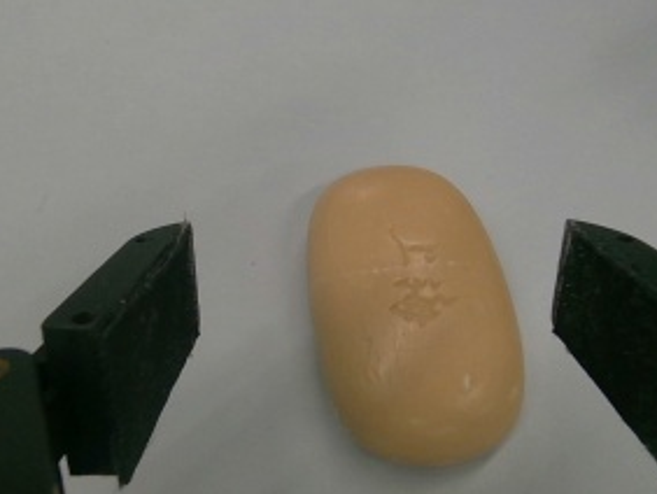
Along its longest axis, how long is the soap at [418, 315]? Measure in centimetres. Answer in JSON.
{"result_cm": 8.9}
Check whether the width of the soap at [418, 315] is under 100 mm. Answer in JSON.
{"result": true}
